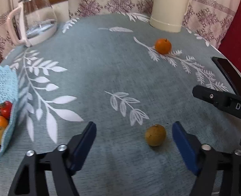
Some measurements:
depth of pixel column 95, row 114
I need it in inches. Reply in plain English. About 6.6 inches.
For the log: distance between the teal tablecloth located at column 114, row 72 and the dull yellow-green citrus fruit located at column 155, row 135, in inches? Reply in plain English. roughly 5.3 inches
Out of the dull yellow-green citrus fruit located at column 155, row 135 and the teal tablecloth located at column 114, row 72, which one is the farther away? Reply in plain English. I think the teal tablecloth.
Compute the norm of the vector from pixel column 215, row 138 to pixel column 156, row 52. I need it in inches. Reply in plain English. Around 8.7 inches, point to point.
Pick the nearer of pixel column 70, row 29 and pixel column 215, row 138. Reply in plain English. Looks like pixel column 215, row 138.
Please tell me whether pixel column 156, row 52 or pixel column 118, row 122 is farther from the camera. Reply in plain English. Farther: pixel column 156, row 52
